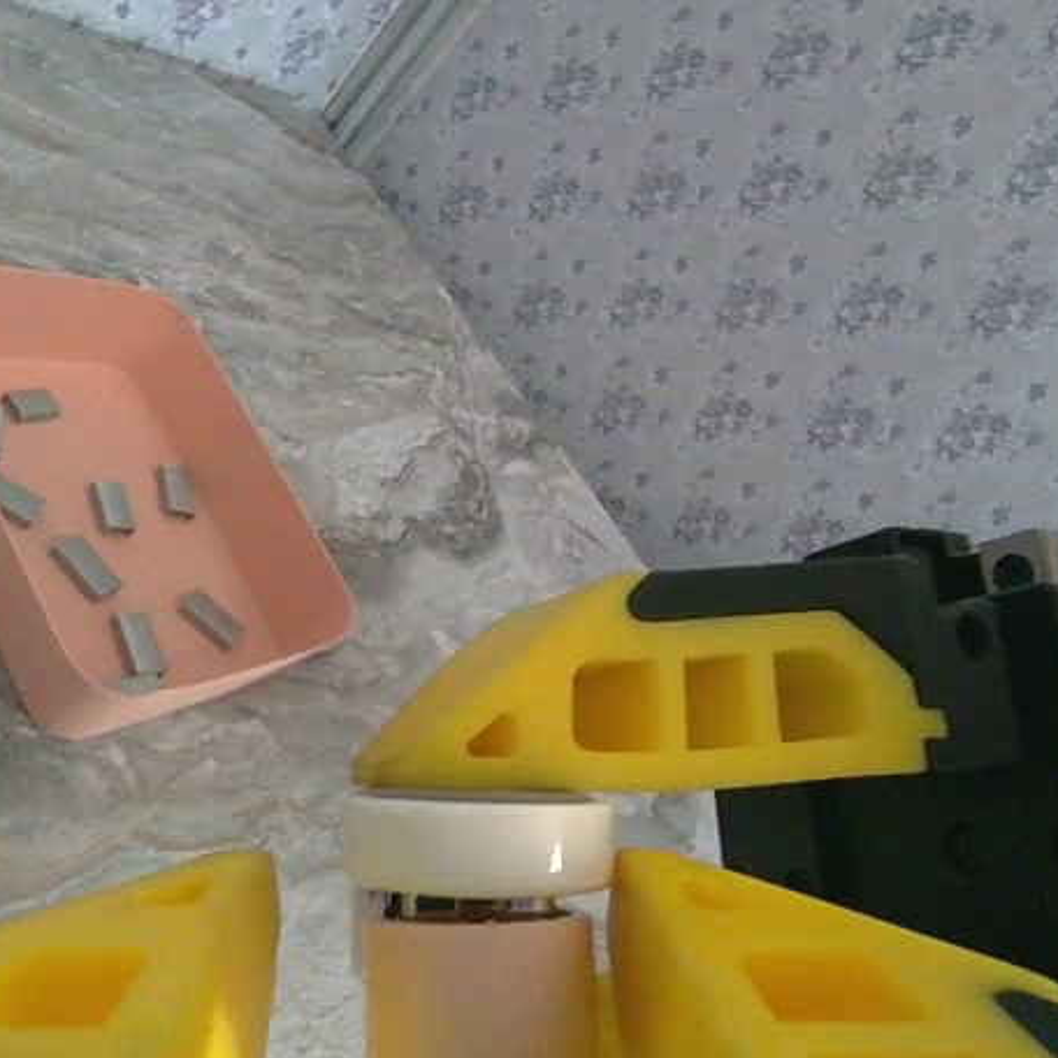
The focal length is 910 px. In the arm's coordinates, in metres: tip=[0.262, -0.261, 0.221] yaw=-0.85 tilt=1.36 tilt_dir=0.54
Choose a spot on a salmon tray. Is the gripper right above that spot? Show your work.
Salmon tray: at (1, 609)
Going straight down, the gripper lands at: (441, 900)
Offset right in the image ≈ -0.034 m
Offset up in the image ≈ 0.160 m
Image right, in the arm's axes = (cos(yaw), sin(yaw)) = (cos(-0.85), sin(-0.85)) = (0.660, -0.751)
Image up, in the arm's axes = (-sin(yaw), cos(yaw)) = (0.751, 0.660)
Move = offset right × image right + offset up × image up = -0.034 × (0.660, -0.751) + 0.160 × (0.751, 0.660) = (0.098, 0.131) m
Target = tip + move = (0.262, -0.261) + (0.098, 0.131) = (0.360, -0.130) m
Length of the move = √(0.098² + 0.131²) = 0.164 m
Lined up (within 0.02 m)? 0.164 ≥ 0.02, so no
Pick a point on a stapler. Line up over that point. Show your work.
Stapler: at (474, 987)
Going straight down, the gripper lands at: (441, 900)
Offset right in the image ≈ -0.003 m
Offset up in the image ≈ -0.012 m
Image right, in the arm's axes = (cos(yaw), sin(yaw)) = (cos(-0.85), sin(-0.85)) = (0.660, -0.751)
Image up, in the arm's axes = (-sin(yaw), cos(yaw)) = (0.751, 0.660)
Move = offset right × image right + offset up × image up = -0.003 × (0.660, -0.751) + (-0.012) × (0.751, 0.660) = (-0.011, -0.006) m
Target = tip + move = (0.262, -0.261) + (-0.011, -0.006) = (0.251, -0.267) m
Length of the move = √((-0.011)² + (-0.006)²) = 0.013 m
Lined up to begin with (within 0.02 m)? 0.013 < 0.02, so yes
